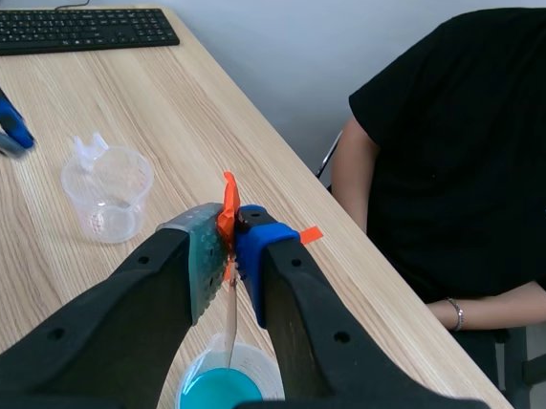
1. the depth at the black keyboard at [71, 30]? Roughly is fine.
67 centimeters
2. distance camera the spot at [540, 403]
Roughly is fine.
127 centimeters
3. Compare the spot at [391, 141] with the spot at [512, 204]: which one is closer to the camera?
the spot at [512, 204]
